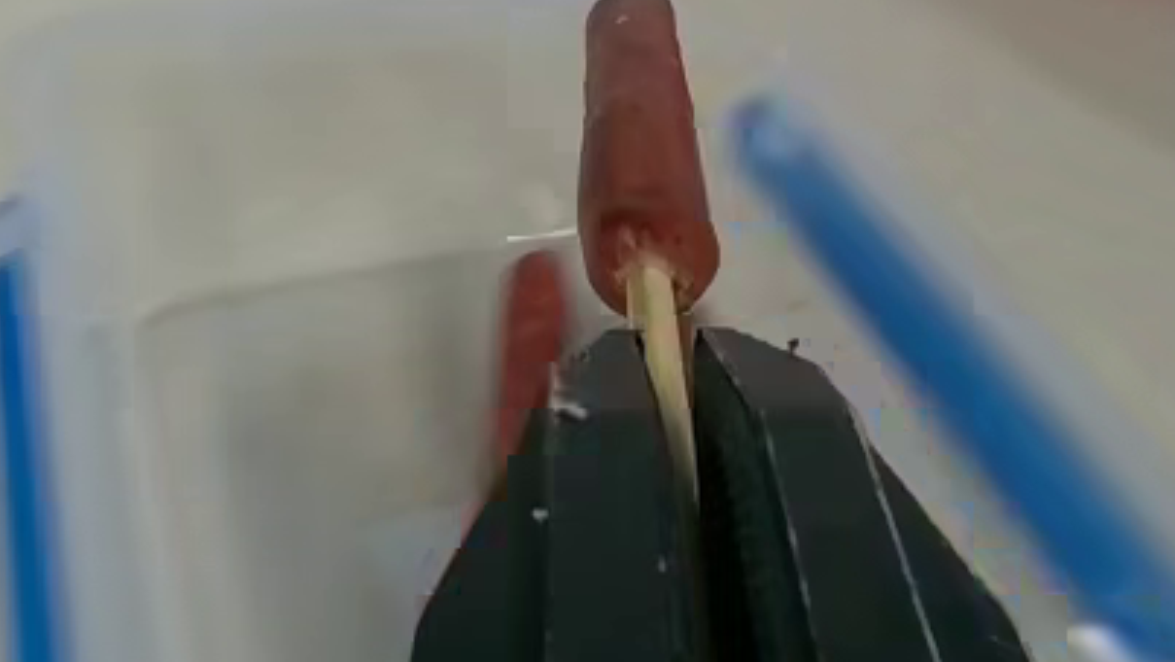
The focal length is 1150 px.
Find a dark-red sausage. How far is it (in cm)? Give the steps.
Position in the image: (642, 173)
Opposite edges: (580, 161), (695, 140)
Size in the image = sqrt((695 - 580)**2 + (161 - 140)**2) = 117 px
Actual size ~ 1.3 cm
Distance from the camera = focal length * actual size / size in the image = 1150 * 1.3 / 117 = 12.8 cm
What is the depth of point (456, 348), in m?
0.259
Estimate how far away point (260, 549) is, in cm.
21.8
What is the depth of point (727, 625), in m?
0.069
